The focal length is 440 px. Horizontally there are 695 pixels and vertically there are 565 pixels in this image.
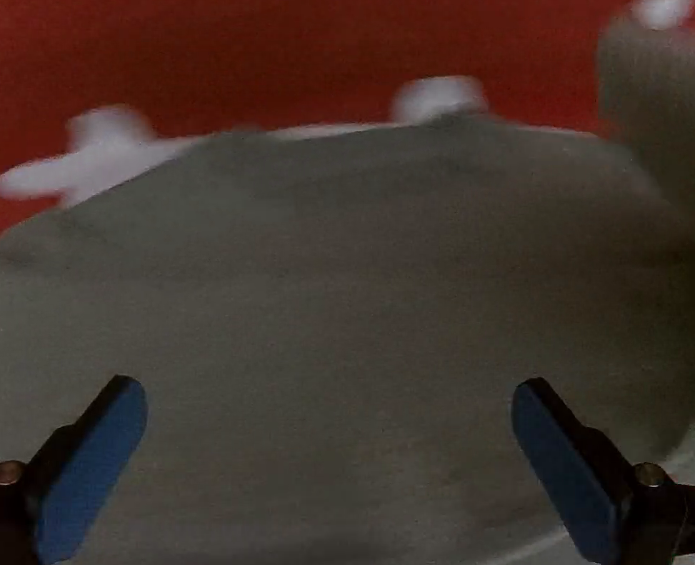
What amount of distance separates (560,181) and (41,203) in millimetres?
302

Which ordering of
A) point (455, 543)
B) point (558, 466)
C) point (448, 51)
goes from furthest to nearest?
point (448, 51)
point (455, 543)
point (558, 466)

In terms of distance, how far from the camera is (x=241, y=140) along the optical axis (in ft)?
0.71

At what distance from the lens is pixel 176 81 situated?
0.678ft

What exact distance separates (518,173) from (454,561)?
178 mm

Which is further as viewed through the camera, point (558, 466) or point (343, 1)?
point (343, 1)

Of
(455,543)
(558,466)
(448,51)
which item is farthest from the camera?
(448,51)

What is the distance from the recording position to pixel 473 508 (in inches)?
5.79

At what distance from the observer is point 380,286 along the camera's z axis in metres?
0.18

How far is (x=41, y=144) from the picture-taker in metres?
0.23

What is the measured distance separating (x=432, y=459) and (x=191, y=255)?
0.14m

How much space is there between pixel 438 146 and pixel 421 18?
6.6cm

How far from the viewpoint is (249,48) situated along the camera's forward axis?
195 millimetres

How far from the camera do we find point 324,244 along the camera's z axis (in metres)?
0.19

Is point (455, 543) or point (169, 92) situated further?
point (169, 92)

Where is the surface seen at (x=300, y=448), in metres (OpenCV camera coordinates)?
(-0.017, 0.063, 0.158)

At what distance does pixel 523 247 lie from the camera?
7.46 inches

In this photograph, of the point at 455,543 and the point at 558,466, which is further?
the point at 455,543

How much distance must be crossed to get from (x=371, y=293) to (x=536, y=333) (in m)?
0.07

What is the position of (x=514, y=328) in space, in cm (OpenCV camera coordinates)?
(7.0, 2.0, 17.5)

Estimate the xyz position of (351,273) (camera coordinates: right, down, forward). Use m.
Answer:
(0.002, -0.004, 0.186)

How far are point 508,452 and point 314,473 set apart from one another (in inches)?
2.94

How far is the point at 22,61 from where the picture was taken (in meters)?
0.18
